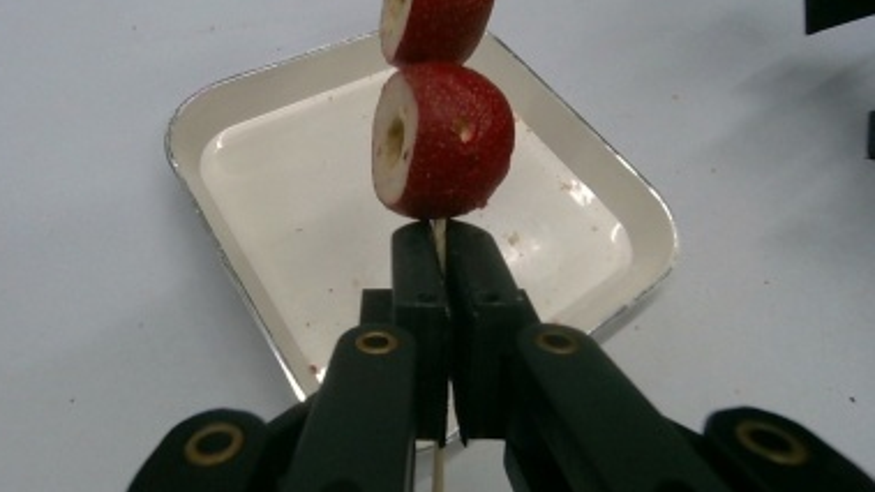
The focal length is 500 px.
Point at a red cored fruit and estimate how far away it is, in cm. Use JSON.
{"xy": [444, 121], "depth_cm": 8.7}
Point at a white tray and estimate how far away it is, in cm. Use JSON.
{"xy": [268, 142], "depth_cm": 20.0}
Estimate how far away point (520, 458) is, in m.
0.071
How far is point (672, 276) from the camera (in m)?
0.195
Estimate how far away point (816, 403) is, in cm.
17.4
